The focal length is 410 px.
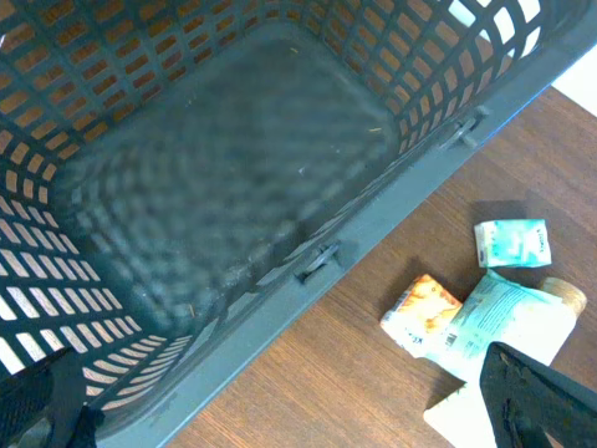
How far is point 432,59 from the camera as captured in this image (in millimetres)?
365

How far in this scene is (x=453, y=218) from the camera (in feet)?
1.60

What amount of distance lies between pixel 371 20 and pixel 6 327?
39.0cm

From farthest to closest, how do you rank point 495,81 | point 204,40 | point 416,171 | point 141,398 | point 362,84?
point 362,84
point 204,40
point 495,81
point 416,171
point 141,398

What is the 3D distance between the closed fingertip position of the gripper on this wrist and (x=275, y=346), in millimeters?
353

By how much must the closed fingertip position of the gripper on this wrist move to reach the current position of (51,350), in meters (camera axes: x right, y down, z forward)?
(-0.136, 0.038, 0.128)

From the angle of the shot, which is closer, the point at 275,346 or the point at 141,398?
the point at 141,398

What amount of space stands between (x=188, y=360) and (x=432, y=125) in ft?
1.04

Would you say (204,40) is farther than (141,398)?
Yes

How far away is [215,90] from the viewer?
17.25 inches

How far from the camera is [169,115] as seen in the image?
1.386 feet

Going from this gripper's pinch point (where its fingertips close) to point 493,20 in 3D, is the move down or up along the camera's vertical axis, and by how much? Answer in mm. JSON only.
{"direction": "up", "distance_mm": 182}

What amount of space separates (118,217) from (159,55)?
0.16 metres

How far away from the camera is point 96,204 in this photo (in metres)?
0.39

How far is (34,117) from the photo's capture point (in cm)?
33.1

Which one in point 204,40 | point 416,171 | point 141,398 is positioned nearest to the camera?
point 141,398

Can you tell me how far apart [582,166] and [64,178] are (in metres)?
0.61

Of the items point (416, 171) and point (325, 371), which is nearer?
point (416, 171)

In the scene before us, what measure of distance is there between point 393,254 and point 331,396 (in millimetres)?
171

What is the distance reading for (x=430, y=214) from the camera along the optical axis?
0.49m

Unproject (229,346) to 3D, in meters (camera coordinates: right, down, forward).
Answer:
(-0.028, 0.049, 0.161)

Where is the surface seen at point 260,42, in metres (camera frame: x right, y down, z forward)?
(-0.044, -0.207, 0.459)

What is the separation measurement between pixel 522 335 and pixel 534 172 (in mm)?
222

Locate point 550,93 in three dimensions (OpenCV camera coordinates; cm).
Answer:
(33.3, -17.2, 54.0)

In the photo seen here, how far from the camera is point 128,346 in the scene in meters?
0.31

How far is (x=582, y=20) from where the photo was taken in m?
0.22

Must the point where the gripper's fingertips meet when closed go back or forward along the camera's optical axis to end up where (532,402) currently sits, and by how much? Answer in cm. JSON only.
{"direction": "back", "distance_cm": 1.8}
